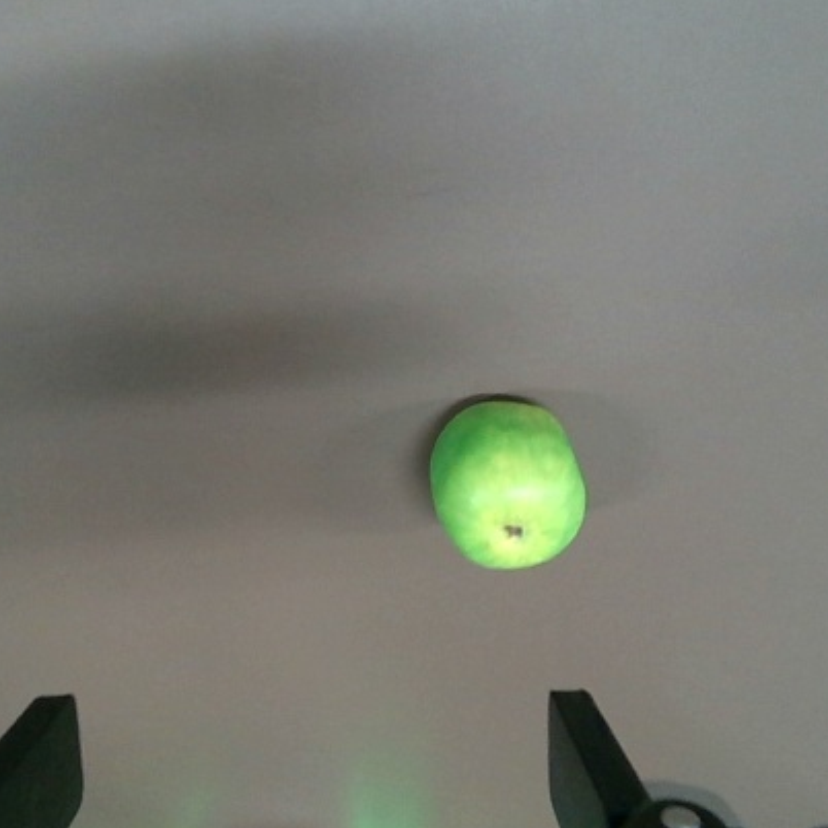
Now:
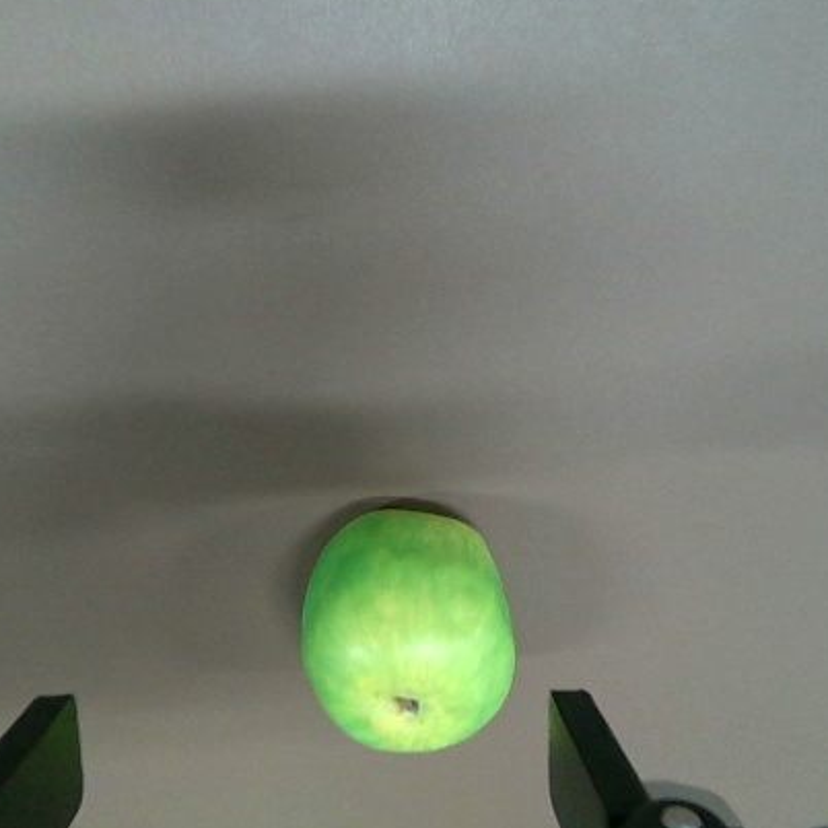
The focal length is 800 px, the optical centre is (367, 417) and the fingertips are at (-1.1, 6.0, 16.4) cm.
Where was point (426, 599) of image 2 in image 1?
[527, 456]
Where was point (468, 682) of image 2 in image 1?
[558, 511]
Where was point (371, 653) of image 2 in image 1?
[491, 494]
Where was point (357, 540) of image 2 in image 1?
[470, 423]
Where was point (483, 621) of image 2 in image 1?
[565, 470]
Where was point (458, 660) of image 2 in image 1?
[550, 496]
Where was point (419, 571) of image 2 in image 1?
[519, 438]
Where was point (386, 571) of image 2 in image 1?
[496, 439]
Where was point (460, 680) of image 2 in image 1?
[552, 510]
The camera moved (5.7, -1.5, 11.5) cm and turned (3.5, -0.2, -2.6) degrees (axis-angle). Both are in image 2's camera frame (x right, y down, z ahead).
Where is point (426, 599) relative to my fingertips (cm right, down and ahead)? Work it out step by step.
Match in image 1: (527, 456)
Lens distortion: small
Corrected for the turn = (527, 456) rotated by (-3.5, 0.2, 2.6) degrees = (528, 513)
Disparity in x = 528 − 426 = 102 px
Pixels from centre = 528 − 367 = 161 px
Depth = (focal length × move right − pixels from centre × move ahead) ÷ disparity = (800 × 5.7 − 161 × 11.5) ÷ 102 = (4560 − 1851.5) ÷ 102 = 2708.5 ÷ 102 = 26.6 cm
Right of the camera = (x − centre x) × depth ÷ focal length = (426 − 367) × 26.6 ÷ 800 = 2.0 cm
Down from the camera = (y − centre y) × depth ÷ focal length = (599 − 417) × 26.6 ÷ 800 = 6.1 cm
Offset = (right, down, depth) − fingertips = (2.0, 6.1, 26.6) − (-1.1, 6.0, 16.4) = (3.1, 0.1, 10.2) cm
Would closing now pinch that exact spot? no
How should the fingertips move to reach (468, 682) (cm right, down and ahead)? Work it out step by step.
Match in image 1: (558, 511)
Lens distortion: small
Corrected for the turn = (558, 511) rotated by (-3.5, 0.2, 2.6) degrees = (557, 570)
Disparity in y = 570 − 682 = -112 px
Pixels from centre = 570 − 417 = 153 px
Depth = (focal length × move down − pixels from centre × move ahead) ÷ disparity = (800 × (-1.5) − 153 × 11.5) ÷ (-112) = (-1200 − 1759.5) ÷ (-112) = -2959.5 ÷ (-112) = 26.4 cm
Right of the camera = (x − centre x) × depth ÷ focal length = (468 − 367) × 26.4 ÷ 800 = 3.3 cm
Down from the camera = (y − centre y) × depth ÷ focal length = (682 − 417) × 26.4 ÷ 800 = 8.7 cm
Offset = (right, down, depth) − fingertips = (3.3, 8.7, 26.4) − (-1.1, 6.0, 16.4) = (4.4, 2.7, 10.0) cm
Would closing now pinch that exact spot? no
